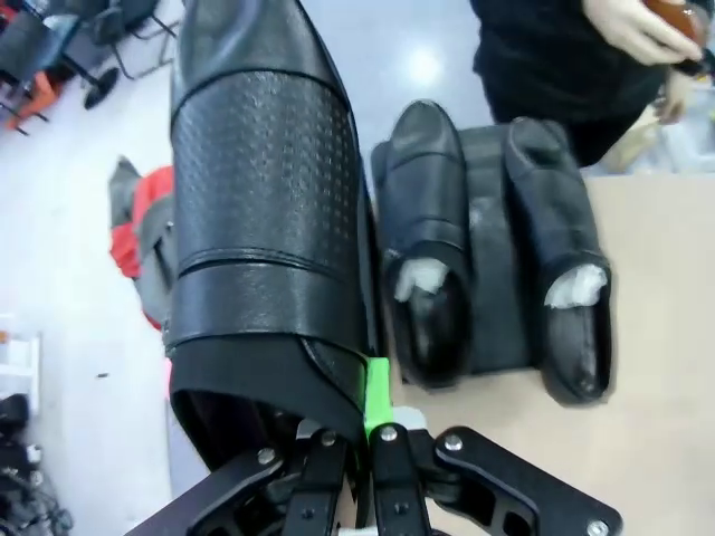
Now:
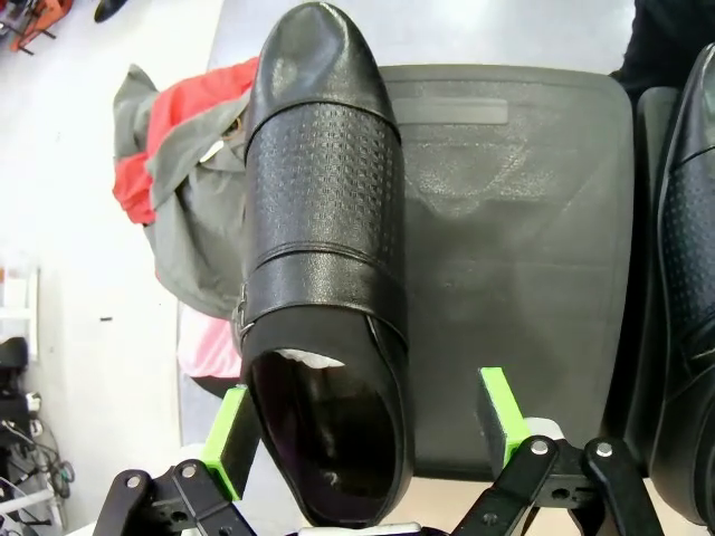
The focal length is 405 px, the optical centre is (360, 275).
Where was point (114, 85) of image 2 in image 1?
[105, 166]
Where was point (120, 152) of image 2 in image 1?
[114, 222]
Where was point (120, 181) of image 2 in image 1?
[114, 244]
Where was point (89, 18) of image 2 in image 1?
[79, 104]
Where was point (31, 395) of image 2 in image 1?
[33, 447]
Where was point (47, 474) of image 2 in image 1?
[47, 521]
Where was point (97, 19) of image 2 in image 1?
[86, 106]
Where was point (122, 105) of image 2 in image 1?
[114, 187]
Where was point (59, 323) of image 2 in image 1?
[59, 381]
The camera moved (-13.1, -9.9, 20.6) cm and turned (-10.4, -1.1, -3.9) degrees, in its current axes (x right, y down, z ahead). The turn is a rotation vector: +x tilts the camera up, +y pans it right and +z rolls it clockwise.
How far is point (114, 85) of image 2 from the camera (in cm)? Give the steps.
In image 1: (105, 166)
Lens distortion: too large to triangulate
Estimated depth ~ 164.2 cm
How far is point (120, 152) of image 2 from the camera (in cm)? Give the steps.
In image 1: (114, 222)
Lens distortion: too large to triangulate
Estimated depth ~ 60.0 cm
